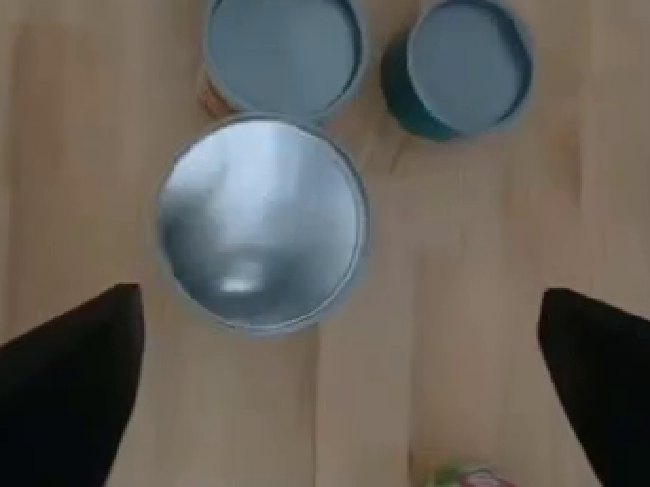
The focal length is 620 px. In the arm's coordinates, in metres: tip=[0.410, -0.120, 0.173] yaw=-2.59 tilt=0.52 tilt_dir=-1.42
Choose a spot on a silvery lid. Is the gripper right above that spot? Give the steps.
Silvery lid: at (264, 224)
Going straight down, the gripper lands at: (275, 311)
Error right in the image: about -0.004 m
Error up in the image: about 0.027 m
Image right, in the arm's axes = (cos(yaw), sin(yaw)) = (cos(-2.59), sin(-2.59)) = (-0.852, -0.524)
Image up, in the arm's axes = (-sin(yaw), cos(yaw)) = (0.524, -0.852)
Move = error right * image right + error up * image up = -0.004 * (-0.852, -0.524) + 0.027 * (0.524, -0.852) = (0.018, -0.021) m
Target = tip + move = (0.410, -0.120) + (0.018, -0.021) = (0.428, -0.141) m
Length of the move = sqrt(0.018^2 + (-0.021)^2) = 0.028 m
Lined up (within 0.02 m)? 0.028 >= 0.02, so no
